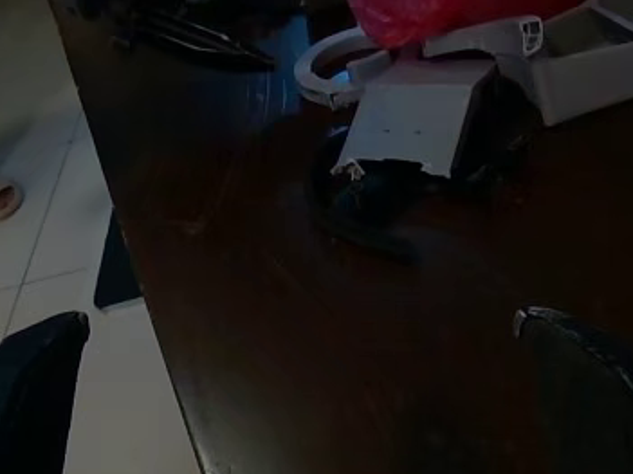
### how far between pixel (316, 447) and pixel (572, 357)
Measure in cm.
14.6 centimeters

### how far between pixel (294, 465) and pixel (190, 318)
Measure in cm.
8.6 centimeters

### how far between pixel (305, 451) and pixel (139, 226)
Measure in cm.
16.3 centimeters

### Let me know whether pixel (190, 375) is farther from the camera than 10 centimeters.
yes

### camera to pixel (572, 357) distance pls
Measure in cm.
9.7 centimeters

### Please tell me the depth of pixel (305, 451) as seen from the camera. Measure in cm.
22.9 centimeters

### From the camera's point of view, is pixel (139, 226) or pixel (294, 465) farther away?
pixel (139, 226)

